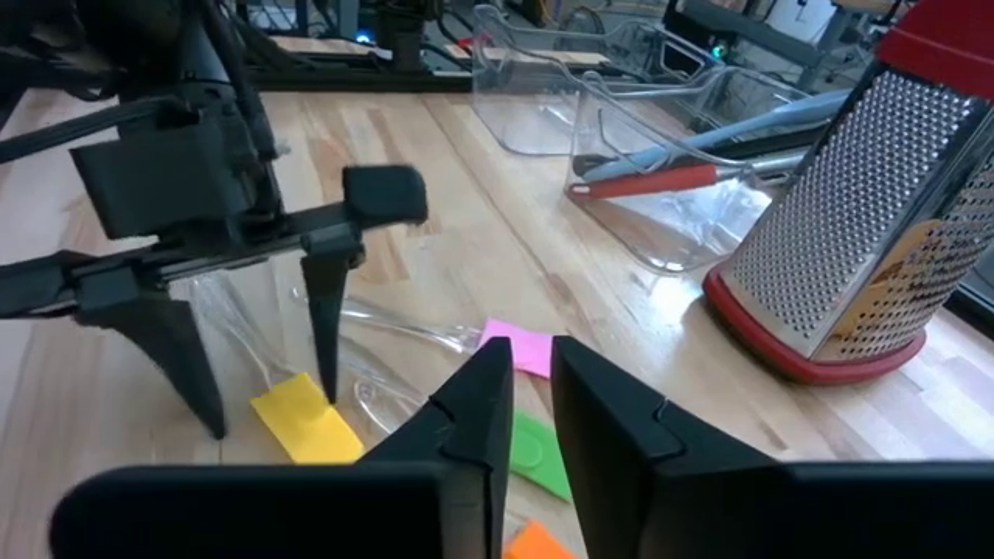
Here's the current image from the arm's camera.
up or down, gripper frame, gripper line to the yellow block, how far
Answer in a sentence. -> In end-effector coordinates, the vertical delta from the gripper's pointing axis to the yellow block is 0.103 m down.
Say whether the arm needs to shift left or right to align with the yellow block. Answer in a sentence. -> In the photo, the yellow block is found to the left of the gripper.
Forward distance along the approach axis, fingertips to the yellow block? Answer in a sentence. -> Looking down the gripper's axis, the fingertips are behind the yellow block by 0.120 m.
